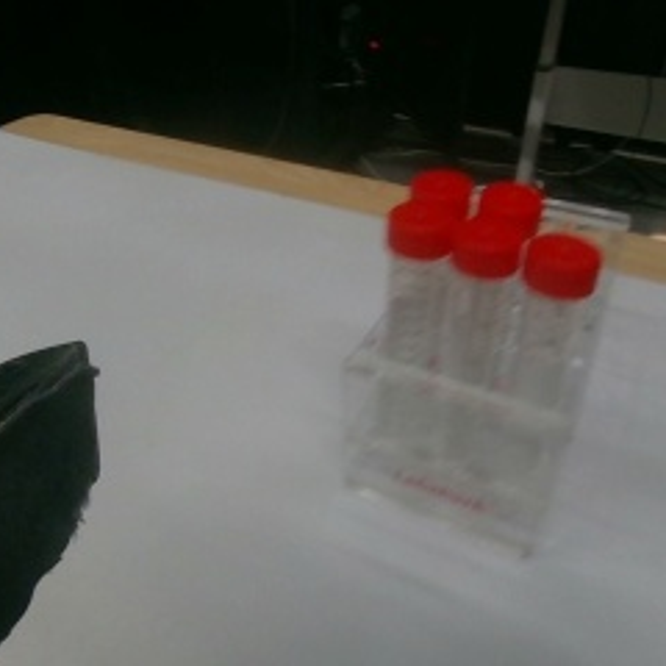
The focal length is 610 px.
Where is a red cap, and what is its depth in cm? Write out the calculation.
Location: (561, 256)
Endpoints: (525, 266), (600, 266)
Apparent span = 600 - 525 = 75 px
Actual span ~ 2.0 cm
Depth = focal length * actual span / apparent span = 610 * 2.0 / 75 = 16.3 cm
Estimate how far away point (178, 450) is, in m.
0.278
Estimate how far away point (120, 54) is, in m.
1.529
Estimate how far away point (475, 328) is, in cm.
19.4
